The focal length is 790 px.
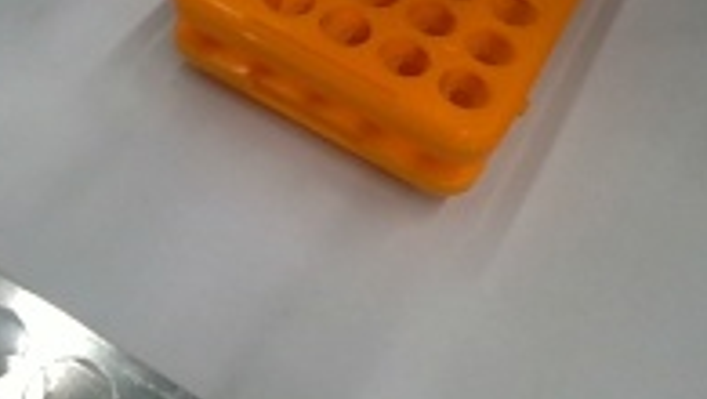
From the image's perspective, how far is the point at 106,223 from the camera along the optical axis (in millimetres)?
266

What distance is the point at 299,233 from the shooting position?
10.95 inches

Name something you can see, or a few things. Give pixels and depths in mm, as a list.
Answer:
- orange rack (400, 19): 273 mm

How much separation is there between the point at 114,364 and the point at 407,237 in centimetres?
13.9

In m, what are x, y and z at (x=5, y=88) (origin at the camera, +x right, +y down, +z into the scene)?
(-0.132, -0.042, 0.287)

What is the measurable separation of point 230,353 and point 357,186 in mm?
80

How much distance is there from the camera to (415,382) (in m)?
0.258

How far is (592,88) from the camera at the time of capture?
341 millimetres

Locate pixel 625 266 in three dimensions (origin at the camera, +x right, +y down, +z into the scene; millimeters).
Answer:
(98, 24, 297)

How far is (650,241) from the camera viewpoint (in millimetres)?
306

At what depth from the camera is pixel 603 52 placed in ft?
1.159

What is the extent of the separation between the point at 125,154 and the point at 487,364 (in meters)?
0.147

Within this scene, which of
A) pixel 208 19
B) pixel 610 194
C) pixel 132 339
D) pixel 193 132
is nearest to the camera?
pixel 132 339

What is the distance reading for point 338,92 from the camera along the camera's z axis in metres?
0.262

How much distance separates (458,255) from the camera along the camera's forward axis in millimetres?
286

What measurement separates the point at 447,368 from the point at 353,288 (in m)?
0.041

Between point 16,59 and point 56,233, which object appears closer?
point 56,233

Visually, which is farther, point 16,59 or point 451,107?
point 16,59
